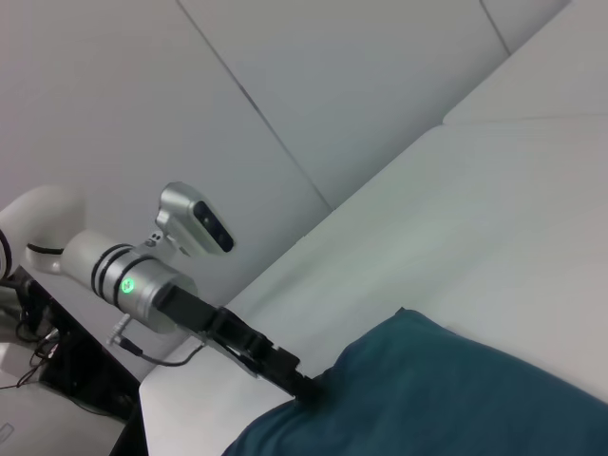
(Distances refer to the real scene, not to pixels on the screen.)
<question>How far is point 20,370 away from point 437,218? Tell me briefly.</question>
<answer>Point 20,370 and point 437,218 are 1.659m apart.</answer>
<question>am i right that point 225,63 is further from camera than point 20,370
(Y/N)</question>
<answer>N.</answer>
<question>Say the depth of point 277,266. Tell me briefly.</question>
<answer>From the viewpoint of this photo, point 277,266 is 0.865m away.</answer>
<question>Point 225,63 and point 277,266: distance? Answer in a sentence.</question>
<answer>In the real scene, point 225,63 and point 277,266 are separated by 0.311m, point to point.</answer>
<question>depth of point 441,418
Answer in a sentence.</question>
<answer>Seen from the camera, point 441,418 lies at a depth of 0.392m.</answer>
